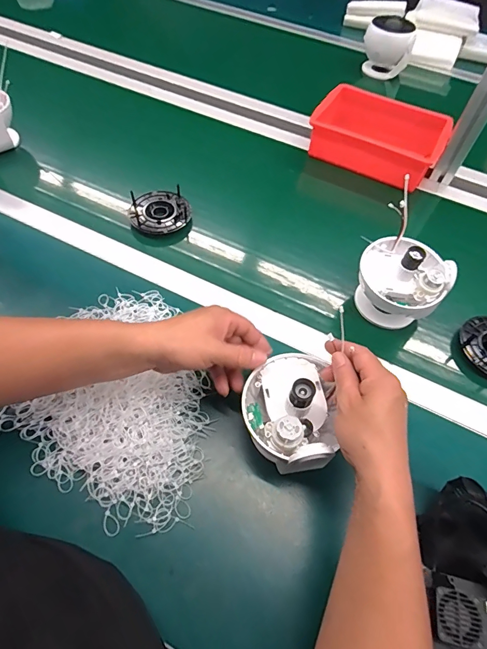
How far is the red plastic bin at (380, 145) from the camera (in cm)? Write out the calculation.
Edges: (310, 116), (440, 157)
Real span ≈ 27.5 cm
Apparent span = sqrt((440 - 310)^2 + (157 - 116)^2) = 136 px
Focal length ≈ 380 px
Depth = focal length * real span / apparent span = 380 * 27.5 / 136 = 76.8 cm
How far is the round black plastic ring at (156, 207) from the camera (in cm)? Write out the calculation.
Edges: (128, 210), (191, 210)
Real span ≈ 10.8 cm
Apparent span = 191 - 128 = 63 px
Depth = focal length * real span / apparent span = 380 * 10.8 / 63 = 65.1 cm
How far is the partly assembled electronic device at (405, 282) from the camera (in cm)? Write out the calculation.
Edges: (358, 279), (456, 279)
Real span ≈ 14.1 cm
Apparent span = 456 - 358 = 98 px
Depth = focal length * real span / apparent span = 380 * 14.1 / 98 = 54.7 cm
